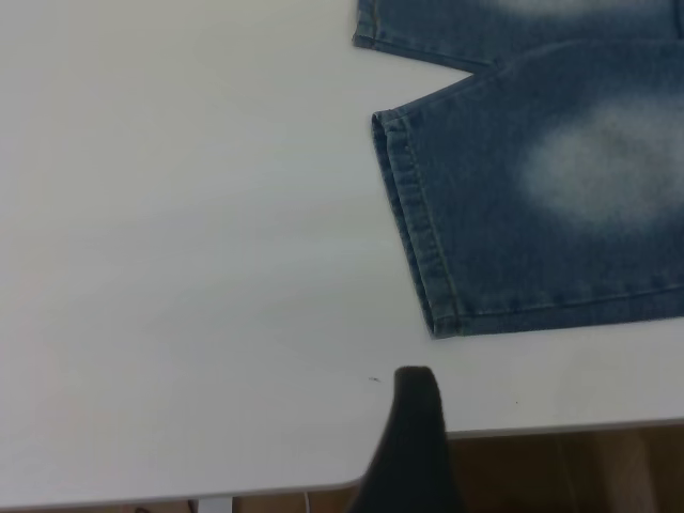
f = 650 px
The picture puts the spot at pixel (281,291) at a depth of 40.1 cm.
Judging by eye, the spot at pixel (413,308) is 39.6 cm from the camera.
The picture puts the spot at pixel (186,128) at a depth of 44.0 cm.
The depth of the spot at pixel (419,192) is 42.7 cm.
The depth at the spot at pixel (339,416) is 37.3 cm.
